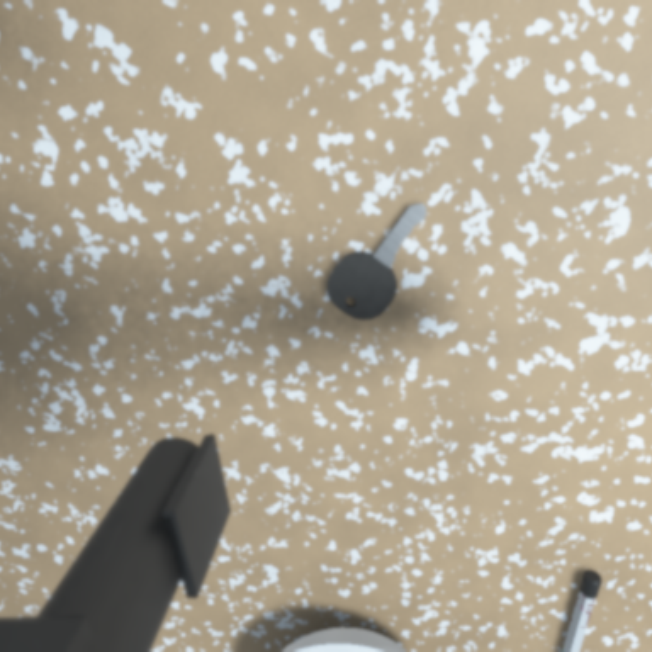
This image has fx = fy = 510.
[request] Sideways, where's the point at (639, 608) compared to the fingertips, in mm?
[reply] 108 mm right
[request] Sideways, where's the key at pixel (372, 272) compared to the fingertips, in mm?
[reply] 19 mm left
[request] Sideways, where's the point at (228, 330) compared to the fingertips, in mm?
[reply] 74 mm left
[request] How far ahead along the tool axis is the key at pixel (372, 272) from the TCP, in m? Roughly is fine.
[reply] 0.09 m
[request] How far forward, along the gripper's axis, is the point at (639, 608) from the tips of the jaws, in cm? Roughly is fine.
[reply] 8 cm
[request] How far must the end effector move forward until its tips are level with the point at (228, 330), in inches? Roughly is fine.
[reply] 4 in
